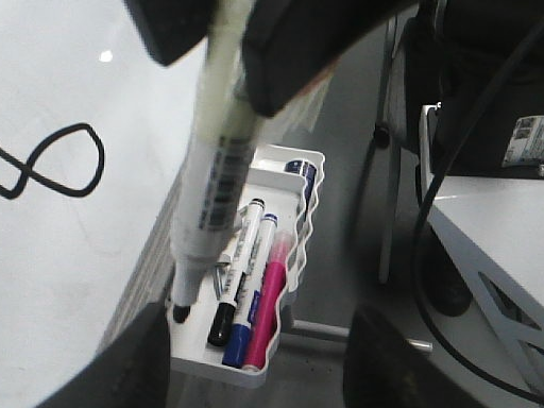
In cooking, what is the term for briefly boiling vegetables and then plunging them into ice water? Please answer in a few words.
Blanching the vegetables

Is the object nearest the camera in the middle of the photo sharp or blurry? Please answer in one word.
Blurry

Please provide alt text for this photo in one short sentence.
A blurred, pale green marker appears close to the camera, with a white tray of markers behind it.

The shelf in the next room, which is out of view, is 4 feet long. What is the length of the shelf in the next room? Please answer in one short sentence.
The shelf in the next room is 4 feet long.

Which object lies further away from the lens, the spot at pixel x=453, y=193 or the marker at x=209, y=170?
spot at pixel x=453, y=193

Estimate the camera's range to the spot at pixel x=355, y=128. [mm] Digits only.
1560

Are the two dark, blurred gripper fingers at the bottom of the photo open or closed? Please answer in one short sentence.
The gripper fingers are open, with a clear gap between them.

